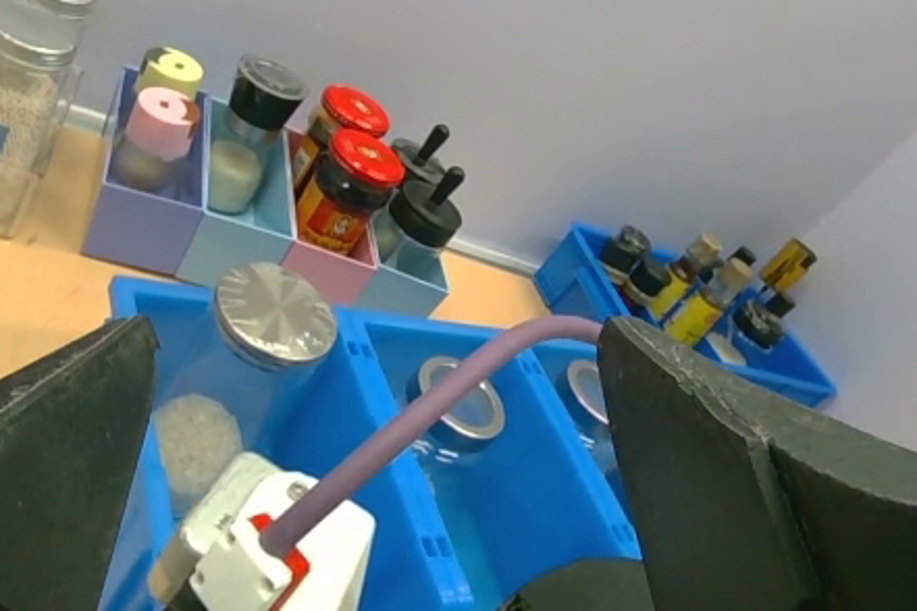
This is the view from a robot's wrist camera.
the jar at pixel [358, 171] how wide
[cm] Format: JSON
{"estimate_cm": 5.7}
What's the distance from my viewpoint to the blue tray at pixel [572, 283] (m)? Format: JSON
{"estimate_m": 0.880}
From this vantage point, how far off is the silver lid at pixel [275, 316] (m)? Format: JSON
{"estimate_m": 0.417}
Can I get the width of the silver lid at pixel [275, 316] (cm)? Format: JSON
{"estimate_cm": 6.7}
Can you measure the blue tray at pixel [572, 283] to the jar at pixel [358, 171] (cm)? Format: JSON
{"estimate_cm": 35.0}
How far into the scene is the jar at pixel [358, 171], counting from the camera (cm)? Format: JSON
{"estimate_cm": 62.2}
